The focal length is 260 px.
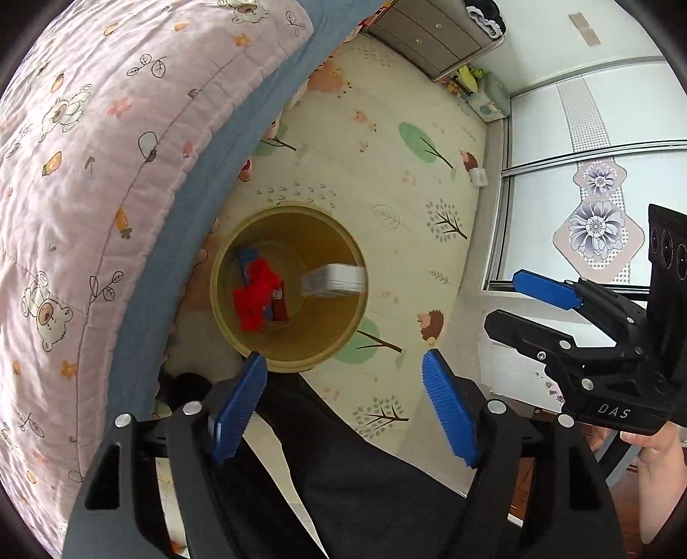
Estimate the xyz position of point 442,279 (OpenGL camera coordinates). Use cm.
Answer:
(37.2, 3.0, -95.6)

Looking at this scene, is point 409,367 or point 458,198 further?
point 458,198

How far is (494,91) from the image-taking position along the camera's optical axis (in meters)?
0.929

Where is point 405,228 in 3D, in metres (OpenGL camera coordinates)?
(0.206, 0.198, -0.865)

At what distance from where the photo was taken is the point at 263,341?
1.795 ft

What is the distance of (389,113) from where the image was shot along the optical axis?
32.37 inches

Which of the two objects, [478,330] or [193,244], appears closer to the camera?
[193,244]

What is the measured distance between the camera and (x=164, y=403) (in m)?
0.547

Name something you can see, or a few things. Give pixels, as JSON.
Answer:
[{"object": "white box", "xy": [333, 279]}, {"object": "yellow bin", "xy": [344, 344]}, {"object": "sliding wardrobe", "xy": [580, 150]}]

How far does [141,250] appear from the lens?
16.0 centimetres

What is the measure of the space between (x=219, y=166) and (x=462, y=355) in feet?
3.624

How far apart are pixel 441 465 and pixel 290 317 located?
1045 mm

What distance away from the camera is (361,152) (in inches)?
30.67

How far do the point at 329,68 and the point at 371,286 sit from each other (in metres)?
0.804

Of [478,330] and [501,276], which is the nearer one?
[501,276]

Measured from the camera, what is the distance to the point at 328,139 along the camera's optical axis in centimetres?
72.7

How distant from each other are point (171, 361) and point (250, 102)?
24.65 inches

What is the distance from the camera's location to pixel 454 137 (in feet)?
3.233
